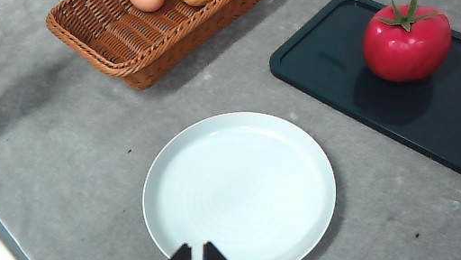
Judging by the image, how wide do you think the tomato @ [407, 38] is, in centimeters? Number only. 7.9
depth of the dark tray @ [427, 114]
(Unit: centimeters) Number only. 41.0
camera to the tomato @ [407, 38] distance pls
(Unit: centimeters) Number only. 39.1
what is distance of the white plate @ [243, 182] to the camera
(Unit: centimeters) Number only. 41.0
